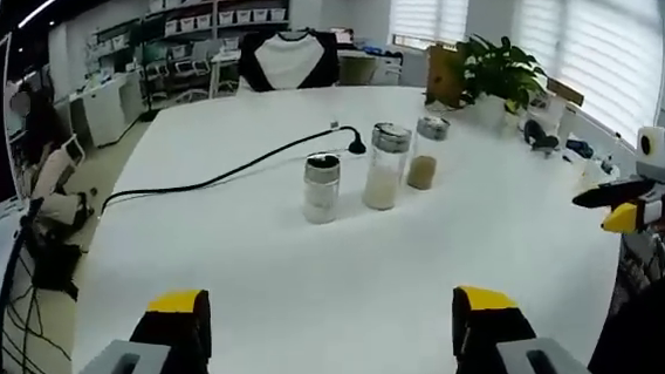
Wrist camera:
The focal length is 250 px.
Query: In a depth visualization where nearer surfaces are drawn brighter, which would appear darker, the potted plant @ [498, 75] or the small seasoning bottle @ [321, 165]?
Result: The potted plant
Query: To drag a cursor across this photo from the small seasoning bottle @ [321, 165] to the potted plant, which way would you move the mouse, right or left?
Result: Right
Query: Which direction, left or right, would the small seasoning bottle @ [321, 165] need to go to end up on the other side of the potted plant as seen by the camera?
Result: Right
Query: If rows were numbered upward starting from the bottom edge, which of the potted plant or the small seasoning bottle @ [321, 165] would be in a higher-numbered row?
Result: The potted plant
